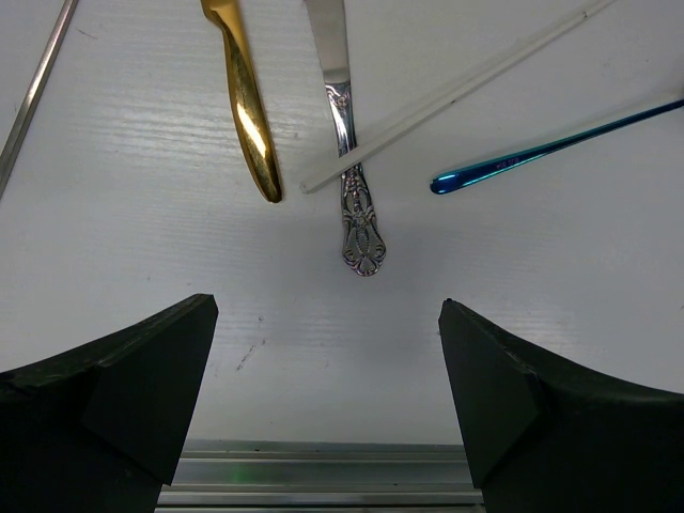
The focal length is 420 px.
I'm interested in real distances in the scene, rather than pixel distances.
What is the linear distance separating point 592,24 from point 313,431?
11.88 inches

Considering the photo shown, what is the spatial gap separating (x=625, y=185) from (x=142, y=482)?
0.29 m

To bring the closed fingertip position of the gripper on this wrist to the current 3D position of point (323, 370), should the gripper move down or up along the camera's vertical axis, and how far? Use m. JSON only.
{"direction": "down", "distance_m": 0.056}

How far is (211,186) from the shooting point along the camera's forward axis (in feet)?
0.79

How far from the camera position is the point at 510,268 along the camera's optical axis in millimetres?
266

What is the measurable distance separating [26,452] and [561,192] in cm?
27.5

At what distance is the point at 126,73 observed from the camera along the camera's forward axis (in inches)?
8.84

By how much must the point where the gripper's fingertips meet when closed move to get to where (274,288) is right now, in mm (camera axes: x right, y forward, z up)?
(-36, 110, 0)

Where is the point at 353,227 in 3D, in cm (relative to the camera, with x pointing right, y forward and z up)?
(0.7, 25.1, 2.0)

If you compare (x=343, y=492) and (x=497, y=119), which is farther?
(x=343, y=492)

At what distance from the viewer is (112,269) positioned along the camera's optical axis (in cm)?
25.0

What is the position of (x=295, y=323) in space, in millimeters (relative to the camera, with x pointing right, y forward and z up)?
(-29, 266, -40)

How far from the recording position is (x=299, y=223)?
25.1 centimetres

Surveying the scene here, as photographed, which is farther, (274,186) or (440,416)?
(440,416)

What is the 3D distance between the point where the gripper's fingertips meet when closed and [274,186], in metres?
0.11

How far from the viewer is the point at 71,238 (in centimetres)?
24.4

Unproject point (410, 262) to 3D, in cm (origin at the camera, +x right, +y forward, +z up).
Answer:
(4.3, 26.1, -0.1)

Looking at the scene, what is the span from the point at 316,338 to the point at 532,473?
20.0cm

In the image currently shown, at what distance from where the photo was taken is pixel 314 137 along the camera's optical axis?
23.9cm

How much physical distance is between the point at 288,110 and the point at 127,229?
116 millimetres

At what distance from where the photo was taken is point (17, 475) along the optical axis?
0.06 metres

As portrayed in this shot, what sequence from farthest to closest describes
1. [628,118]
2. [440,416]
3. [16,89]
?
[440,416], [628,118], [16,89]

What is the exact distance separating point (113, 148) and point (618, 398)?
0.26m

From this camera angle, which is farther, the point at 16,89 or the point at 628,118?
the point at 628,118

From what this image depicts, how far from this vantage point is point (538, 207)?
258mm

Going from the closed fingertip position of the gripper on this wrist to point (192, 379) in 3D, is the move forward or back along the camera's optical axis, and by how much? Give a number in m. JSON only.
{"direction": "back", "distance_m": 0.020}

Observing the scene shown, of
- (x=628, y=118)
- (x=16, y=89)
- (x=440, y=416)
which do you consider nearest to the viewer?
(x=16, y=89)
